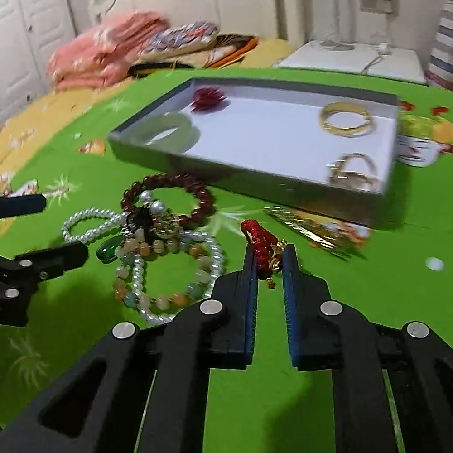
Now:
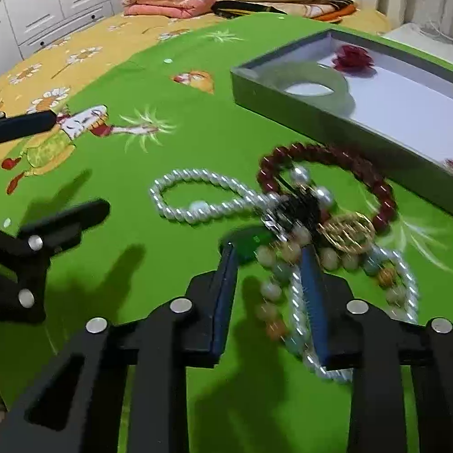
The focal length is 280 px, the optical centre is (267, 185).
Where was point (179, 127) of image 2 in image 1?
[81, 185]
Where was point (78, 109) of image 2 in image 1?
[17, 186]
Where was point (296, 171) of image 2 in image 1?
[143, 194]
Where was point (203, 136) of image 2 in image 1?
[94, 187]
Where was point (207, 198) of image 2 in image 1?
[94, 226]
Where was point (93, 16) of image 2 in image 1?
[28, 97]
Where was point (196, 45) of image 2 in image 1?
[98, 118]
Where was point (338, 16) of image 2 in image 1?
[239, 54]
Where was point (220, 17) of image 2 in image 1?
[136, 80]
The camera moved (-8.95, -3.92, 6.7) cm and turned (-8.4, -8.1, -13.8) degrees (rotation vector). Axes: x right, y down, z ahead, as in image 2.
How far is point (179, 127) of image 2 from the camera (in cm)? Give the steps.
Same point in image 1: (81, 185)
Lens distortion: too large to triangulate
Depth: about 22.3 cm
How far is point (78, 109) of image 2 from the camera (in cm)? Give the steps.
Same point in image 1: (17, 186)
Lens distortion: too large to triangulate
Depth: about 26.6 cm
